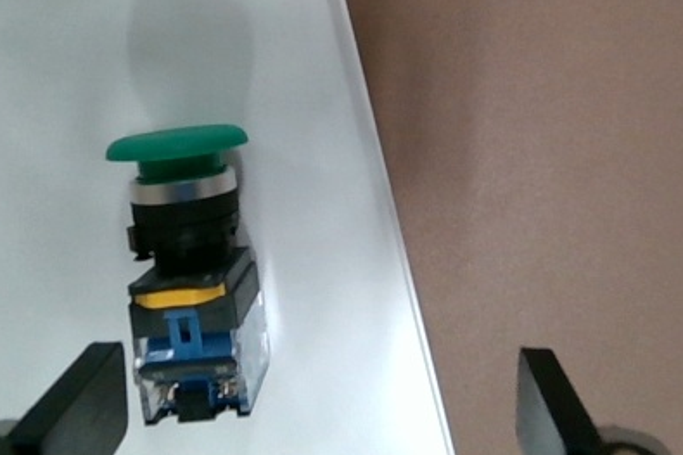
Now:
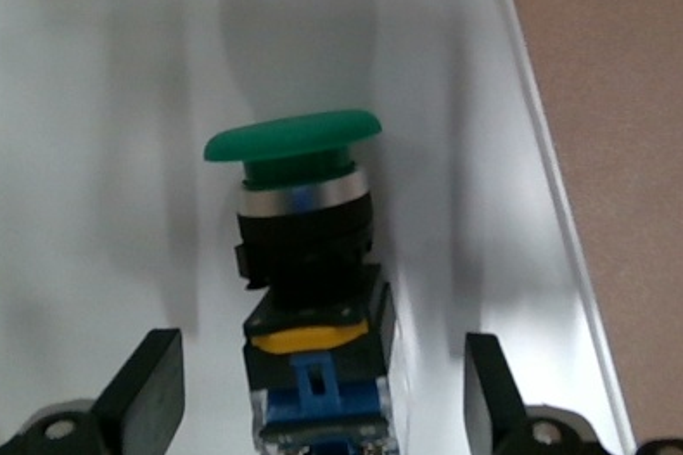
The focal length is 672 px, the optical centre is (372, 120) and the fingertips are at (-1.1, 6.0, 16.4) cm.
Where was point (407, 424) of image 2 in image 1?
[262, 370]
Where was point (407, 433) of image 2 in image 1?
[261, 376]
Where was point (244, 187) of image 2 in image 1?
[137, 182]
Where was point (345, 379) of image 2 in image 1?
[206, 330]
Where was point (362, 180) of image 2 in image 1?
[231, 178]
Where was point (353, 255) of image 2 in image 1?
[219, 236]
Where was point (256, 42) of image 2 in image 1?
[156, 61]
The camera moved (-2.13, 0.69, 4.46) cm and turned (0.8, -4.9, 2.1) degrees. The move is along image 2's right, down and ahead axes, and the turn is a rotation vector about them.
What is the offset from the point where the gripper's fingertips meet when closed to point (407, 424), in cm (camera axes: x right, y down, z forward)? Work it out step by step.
Match in image 1: (262, 370)
Lens distortion: small
With the camera's turn undone = (262, 370) rotated by (-0.8, 4.9, -2.1) degrees = (329, 381)
Shift in x = 329 − 407 = -78 px
Pixels from centre = 329 − 372 = -43 px
Depth = (focal length × move right − pixels from centre × move ahead) / shift = (672 × (-2.13) − (-43) × 4.46) / (-78) = (-1431.36 − (-191.78)) / (-78) = -1239.58 / (-78) = 15.9 cm
Right of the camera = (x − centre x) × depth / focal length = (407 − 372) × 15.9 / 672 = 0.8 cm
Down from the camera = (y − centre y) × depth / focal length = (424 − 120) × 15.9 / 672 = 7.2 cm
From the fingertips = (right, down, depth) − fingertips = (0.8, 7.2, 15.9) − (-1.1, 6.0, 16.4) = (1.9, 1.2, -0.5) cm
Is that point where the fingertips would close? maybe
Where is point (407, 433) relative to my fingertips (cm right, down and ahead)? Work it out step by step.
Match in image 1: (261, 376)
Lens distortion: small
With the camera's turn undone = (261, 376) rotated by (-0.8, 4.9, -2.1) degrees = (328, 387)
Shift in x = 328 − 407 = -79 px
Pixels from centre = 328 − 372 = -44 px
Depth = (focal length × move right − pixels from centre × move ahead) / shift = (672 × (-2.13) − (-44) × 4.46) / (-79) = (-1431.36 − (-196.24)) / (-79) = -1235.12 / (-79) = 15.6 cm
Right of the camera = (x − centre x) × depth / focal length = (407 − 372) × 15.6 / 672 = 0.8 cm
Down from the camera = (y − centre y) × depth / focal length = (433 − 120) × 15.6 / 672 = 7.3 cm
From the fingertips = (right, down, depth) − fingertips = (0.8, 7.3, 15.6) − (-1.1, 6.0, 16.4) = (1.9, 1.3, -0.8) cm
Is that point where the fingertips would close? maybe
